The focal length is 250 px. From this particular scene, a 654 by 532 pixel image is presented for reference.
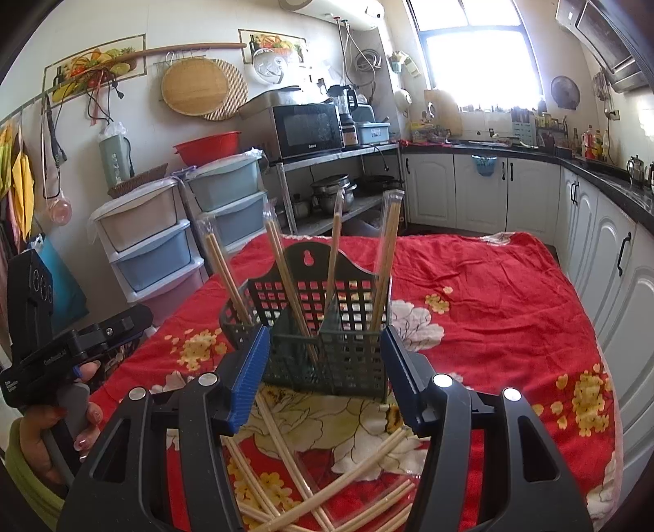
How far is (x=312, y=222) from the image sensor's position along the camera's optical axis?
132.6 cm

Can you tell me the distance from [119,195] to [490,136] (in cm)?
250.0

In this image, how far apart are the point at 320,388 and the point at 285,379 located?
43mm

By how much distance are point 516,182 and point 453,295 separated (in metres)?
1.530

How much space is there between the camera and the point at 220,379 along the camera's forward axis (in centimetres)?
7.3

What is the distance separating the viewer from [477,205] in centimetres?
154.1

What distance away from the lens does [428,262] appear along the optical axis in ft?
1.520

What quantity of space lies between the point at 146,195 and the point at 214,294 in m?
0.487

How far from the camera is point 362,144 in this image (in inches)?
58.05

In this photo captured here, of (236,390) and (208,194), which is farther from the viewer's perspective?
(208,194)

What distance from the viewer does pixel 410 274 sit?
0.441 metres

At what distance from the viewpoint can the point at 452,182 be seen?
158.2 cm

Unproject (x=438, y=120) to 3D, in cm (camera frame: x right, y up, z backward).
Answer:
(101.2, 132.1, -178.6)

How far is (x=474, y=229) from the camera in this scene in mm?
1656

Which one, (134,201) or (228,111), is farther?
(228,111)

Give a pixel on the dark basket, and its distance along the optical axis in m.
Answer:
(327, 348), 0.223 m

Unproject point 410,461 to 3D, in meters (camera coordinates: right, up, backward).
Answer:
(0.080, -0.178, -0.173)

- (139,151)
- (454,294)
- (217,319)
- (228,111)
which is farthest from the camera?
(228,111)
